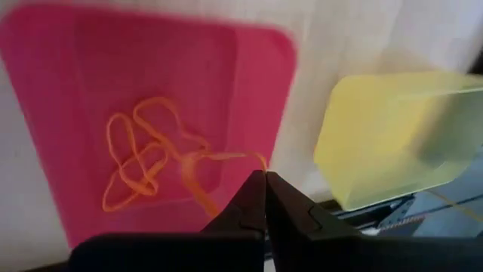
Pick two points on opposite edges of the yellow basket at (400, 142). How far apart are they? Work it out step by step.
Real size ≈ 13.7 cm
Edges: (396, 74), (402, 194)
Size in the image = sqrt((402 - 396)^2 + (194 - 74)^2) = 120 px
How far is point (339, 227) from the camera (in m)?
0.06
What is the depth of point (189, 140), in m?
0.21
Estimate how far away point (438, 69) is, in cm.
28.4
